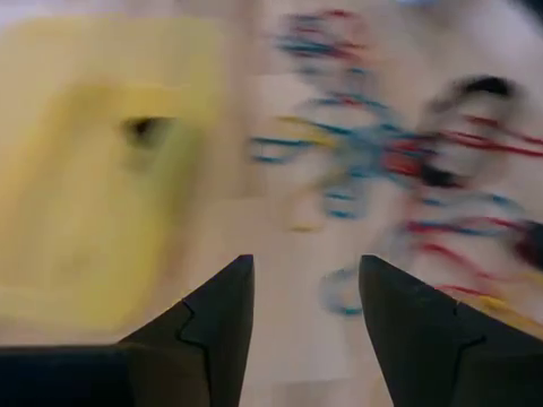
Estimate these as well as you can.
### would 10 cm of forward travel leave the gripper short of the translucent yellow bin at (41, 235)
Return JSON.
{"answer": true}

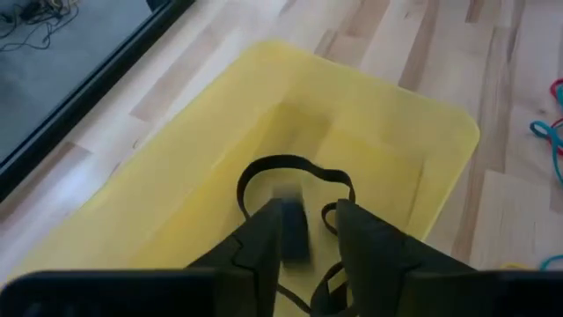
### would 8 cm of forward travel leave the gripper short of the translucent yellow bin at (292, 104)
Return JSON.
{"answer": true}

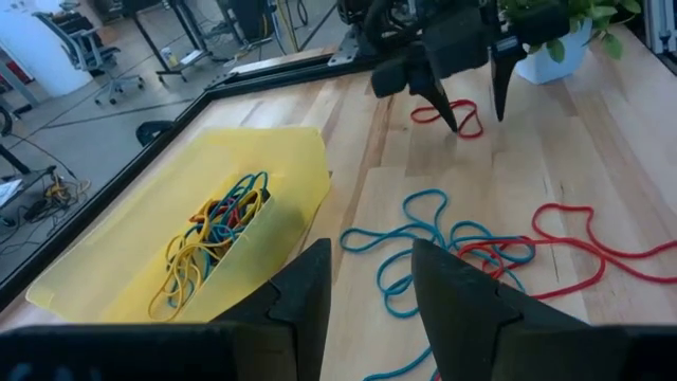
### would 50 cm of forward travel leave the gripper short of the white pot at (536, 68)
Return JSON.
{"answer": false}

